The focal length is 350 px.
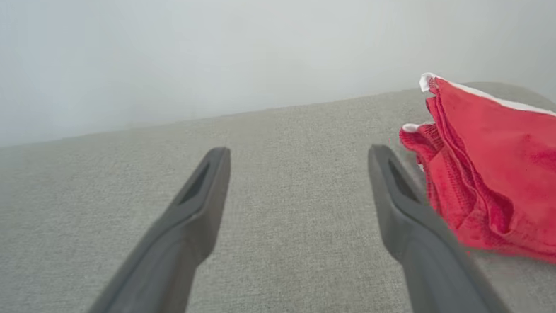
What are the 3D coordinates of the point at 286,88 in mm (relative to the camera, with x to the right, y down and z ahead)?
(14, -115, 574)

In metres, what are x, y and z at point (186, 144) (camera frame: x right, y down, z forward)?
(-0.099, -0.014, 0.386)

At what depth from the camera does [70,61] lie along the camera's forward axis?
0.559 meters

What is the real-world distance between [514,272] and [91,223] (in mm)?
317

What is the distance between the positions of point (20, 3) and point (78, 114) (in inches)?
7.10

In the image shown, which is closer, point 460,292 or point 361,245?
point 460,292

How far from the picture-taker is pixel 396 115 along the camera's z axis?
0.372 m

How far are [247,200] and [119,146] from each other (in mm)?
199

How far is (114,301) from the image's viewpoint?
0.066 meters

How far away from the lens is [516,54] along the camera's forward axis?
527 millimetres

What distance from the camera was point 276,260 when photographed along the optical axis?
239 mm

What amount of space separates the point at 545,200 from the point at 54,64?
0.656 m

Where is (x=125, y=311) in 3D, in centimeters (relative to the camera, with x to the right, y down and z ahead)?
(-2.7, 2.8, 6.5)

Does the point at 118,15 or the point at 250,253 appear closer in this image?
the point at 250,253

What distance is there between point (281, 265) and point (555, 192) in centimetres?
19.7

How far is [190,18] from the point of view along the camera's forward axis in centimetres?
51.8

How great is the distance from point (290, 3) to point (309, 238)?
0.382 metres

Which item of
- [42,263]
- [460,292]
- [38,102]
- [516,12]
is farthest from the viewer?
[38,102]

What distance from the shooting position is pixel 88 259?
26.6 centimetres

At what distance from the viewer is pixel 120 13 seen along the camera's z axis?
51.8 cm

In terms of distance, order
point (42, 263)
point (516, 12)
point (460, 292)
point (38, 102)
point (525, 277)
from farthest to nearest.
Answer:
1. point (38, 102)
2. point (516, 12)
3. point (42, 263)
4. point (525, 277)
5. point (460, 292)

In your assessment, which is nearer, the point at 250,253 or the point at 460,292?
the point at 460,292

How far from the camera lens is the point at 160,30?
530 mm
